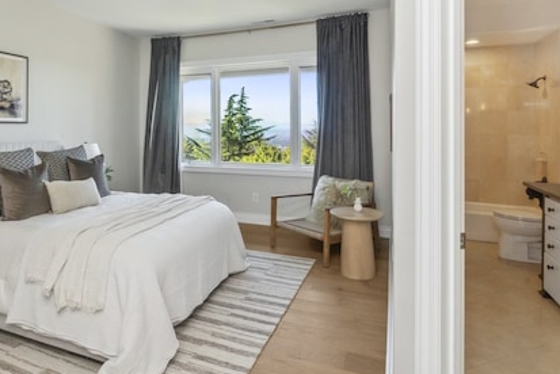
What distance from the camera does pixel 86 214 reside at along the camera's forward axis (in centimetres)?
246

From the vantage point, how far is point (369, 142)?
4297 mm

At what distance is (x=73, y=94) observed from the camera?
12.6 feet

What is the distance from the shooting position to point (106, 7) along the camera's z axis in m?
3.59

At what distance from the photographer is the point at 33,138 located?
3417mm

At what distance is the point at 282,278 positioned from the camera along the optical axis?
10.4 feet

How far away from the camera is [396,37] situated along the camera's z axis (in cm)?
142

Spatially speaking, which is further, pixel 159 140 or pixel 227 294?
pixel 159 140

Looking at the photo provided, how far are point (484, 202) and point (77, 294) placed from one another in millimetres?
4696

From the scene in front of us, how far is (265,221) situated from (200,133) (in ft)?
4.99

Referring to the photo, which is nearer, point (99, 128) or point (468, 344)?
point (468, 344)

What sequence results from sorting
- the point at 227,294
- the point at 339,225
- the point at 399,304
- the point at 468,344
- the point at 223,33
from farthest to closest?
1. the point at 223,33
2. the point at 339,225
3. the point at 227,294
4. the point at 468,344
5. the point at 399,304

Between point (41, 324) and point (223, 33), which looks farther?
point (223, 33)

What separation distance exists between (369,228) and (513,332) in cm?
111

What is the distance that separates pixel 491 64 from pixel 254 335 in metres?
4.39

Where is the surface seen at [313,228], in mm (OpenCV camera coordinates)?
(305, 395, 3754)

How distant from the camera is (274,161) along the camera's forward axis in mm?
4810

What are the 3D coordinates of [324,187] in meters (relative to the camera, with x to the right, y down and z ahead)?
(0.44, -0.01, 4.03)

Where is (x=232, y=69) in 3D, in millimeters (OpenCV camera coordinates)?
(-656, -1579, 4773)

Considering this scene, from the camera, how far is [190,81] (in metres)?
4.97

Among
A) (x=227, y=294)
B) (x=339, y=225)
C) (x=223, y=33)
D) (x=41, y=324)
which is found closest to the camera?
(x=41, y=324)

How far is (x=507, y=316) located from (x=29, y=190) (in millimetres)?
3360

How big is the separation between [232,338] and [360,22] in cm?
357
